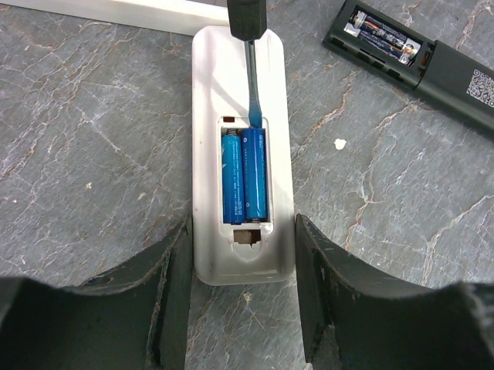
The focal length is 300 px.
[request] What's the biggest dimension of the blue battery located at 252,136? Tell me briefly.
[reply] Somewhere around 4.4 centimeters.
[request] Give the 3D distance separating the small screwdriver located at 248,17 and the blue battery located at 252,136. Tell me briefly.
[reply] Somewhere around 5.5 centimeters.
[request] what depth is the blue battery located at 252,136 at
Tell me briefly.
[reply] Somewhere near 14.6 centimeters.
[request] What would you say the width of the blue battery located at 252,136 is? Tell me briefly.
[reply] Probably around 1.0 centimeters.
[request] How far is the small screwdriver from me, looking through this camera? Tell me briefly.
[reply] 10.2 centimeters, roughly.
